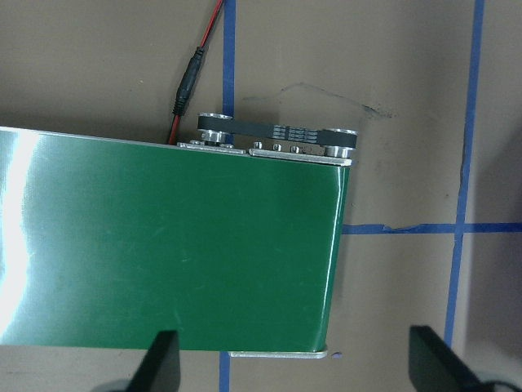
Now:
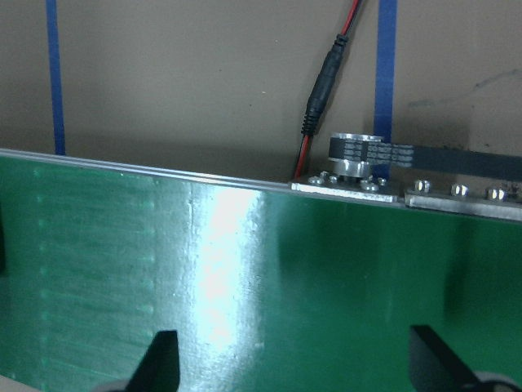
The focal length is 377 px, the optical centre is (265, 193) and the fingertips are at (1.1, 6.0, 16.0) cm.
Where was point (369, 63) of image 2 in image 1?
[218, 69]
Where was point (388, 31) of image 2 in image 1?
[230, 49]
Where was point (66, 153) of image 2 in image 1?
out of view
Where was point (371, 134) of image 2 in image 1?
[225, 114]
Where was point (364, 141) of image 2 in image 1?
[221, 119]
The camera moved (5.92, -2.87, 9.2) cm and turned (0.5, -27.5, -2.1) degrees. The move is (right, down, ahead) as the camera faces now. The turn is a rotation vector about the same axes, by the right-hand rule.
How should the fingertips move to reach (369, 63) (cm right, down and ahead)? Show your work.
Same point in image 1: (218, 69)
Lens distortion: small
Corrected for the turn = (218, 69) rotated by (-0.5, 27.5, 2.1) degrees = (410, 67)
Parallax in x = 410 - 369 = 41 px
Pixels from centre = 410 - 265 = 145 px
Depth = (focal length * move right - pixels from centre * move ahead) / parallax = (377 * 5.92 - 145 * 9.2) / 41 = (2231.84 - 1334) / 41 = 897.84 / 41 = 21.9 cm
Right of the camera = (x - centre x) * depth / focal length = (369 - 265) * 21.9 / 377 = 6.0 cm
Down from the camera = (y - centre y) * depth / focal length = (63 - 193) * 21.9 / 377 = -7.6 cm
From the fingertips = (right, down, depth) - fingertips = (6.0, -7.6, 21.9) - (1.1, 6.0, 16.0) = (4.9, -13.6, 5.9) cm
Between the fingers? no
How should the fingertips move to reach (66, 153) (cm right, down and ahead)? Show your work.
Same point in image 1: out of view, so can't triangulate
Depth by eye: about 29.9 cm
Right of the camera = (x - centre x) * depth / focal length = (66 - 265) * 29.9 / 377 = -15.8 cm
Down from the camera = (y - centre y) * depth / focal length = (153 - 193) * 29.9 / 377 = -3.2 cm
From the fingertips = (right, down, depth) - fingertips = (-15.8, -3.2, 29.9) - (1.1, 6.0, 16.0) = (-16.9, -9.2, 13.9) cm
Between the fingers? no
